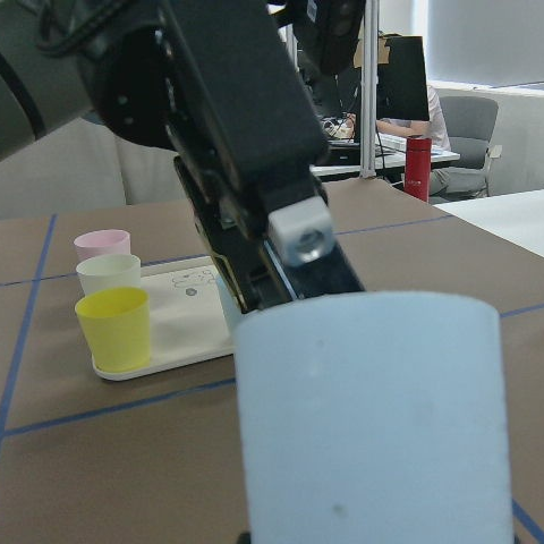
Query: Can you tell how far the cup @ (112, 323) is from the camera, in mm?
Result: That's 554 millimetres.
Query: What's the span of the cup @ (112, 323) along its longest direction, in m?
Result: It's 0.095 metres long.
